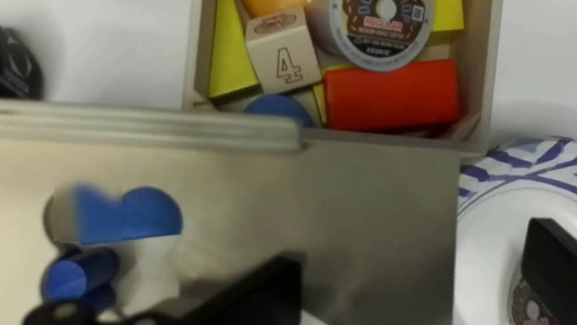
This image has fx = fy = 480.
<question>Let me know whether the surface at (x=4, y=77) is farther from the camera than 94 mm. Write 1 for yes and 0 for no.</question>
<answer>1</answer>
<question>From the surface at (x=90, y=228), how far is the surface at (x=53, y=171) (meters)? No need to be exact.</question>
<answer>0.02 m.</answer>
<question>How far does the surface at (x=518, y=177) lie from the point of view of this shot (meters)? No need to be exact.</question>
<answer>0.24 m.</answer>
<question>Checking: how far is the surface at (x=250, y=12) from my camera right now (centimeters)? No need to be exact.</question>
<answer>24 cm.</answer>
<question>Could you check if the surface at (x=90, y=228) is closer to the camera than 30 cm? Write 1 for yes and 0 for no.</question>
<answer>1</answer>
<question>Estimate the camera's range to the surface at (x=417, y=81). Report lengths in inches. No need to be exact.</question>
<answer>8 in.</answer>
